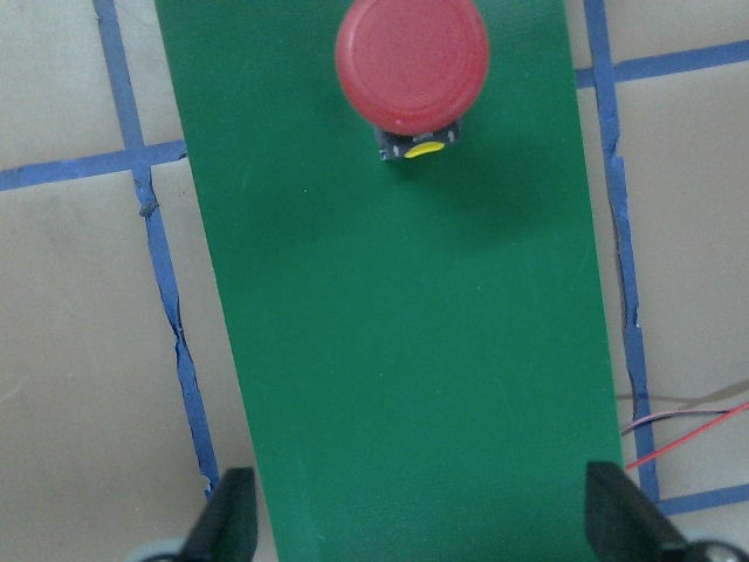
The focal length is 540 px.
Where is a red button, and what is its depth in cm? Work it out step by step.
Position in the image: (412, 57)
Opposite edges: (337, 67), (487, 67)
Size in the image = 487 − 337 = 150 px
True size ≈ 4.4 cm
Distance = focal length × true size / size in the image = 540 × 4.4 / 150 = 15.8 cm
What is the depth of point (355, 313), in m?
0.217
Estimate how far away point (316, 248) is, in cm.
21.3
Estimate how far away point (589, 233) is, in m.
0.214
